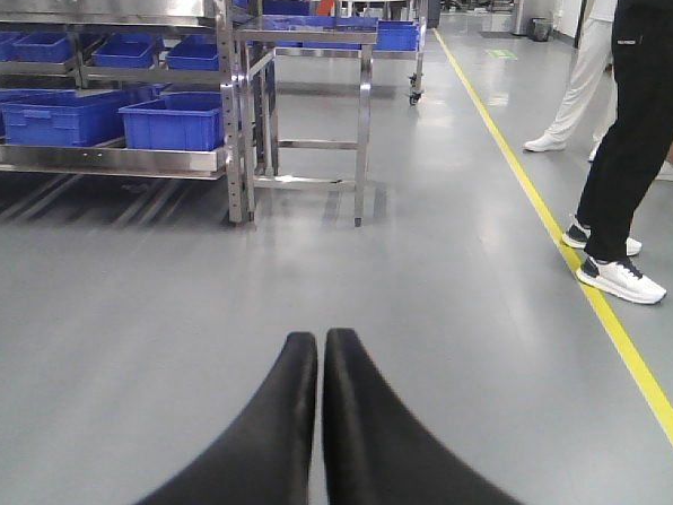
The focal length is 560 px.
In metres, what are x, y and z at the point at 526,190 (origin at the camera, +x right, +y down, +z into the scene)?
(0.941, -0.309, 2.775)

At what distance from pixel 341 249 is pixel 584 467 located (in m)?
1.14

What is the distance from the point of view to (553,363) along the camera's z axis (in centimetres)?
160.1

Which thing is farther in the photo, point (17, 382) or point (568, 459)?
point (17, 382)

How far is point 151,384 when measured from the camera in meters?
1.48

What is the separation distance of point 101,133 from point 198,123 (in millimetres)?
483

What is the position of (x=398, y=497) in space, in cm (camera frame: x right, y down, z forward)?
(0.7, 2.7, 6.4)

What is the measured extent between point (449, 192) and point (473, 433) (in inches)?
61.17

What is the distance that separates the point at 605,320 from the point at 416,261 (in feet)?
2.14

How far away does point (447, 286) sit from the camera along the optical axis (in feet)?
6.38

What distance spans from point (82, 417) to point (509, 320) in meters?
1.25

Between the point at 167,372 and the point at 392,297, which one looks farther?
the point at 392,297

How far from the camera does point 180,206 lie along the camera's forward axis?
2508mm

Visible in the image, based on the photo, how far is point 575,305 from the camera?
6.117 ft

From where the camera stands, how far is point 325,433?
0.11m

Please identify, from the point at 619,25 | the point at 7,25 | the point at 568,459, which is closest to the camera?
the point at 568,459

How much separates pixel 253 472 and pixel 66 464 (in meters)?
1.39

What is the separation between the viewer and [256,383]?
4.884 ft

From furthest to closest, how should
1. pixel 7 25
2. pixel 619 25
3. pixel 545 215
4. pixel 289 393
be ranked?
pixel 545 215, pixel 7 25, pixel 619 25, pixel 289 393

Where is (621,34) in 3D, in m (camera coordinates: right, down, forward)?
(0.884, -0.677, 1.731)

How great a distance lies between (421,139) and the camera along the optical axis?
3.48 metres

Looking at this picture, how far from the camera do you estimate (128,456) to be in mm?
1268

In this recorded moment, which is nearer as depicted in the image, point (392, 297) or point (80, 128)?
point (392, 297)
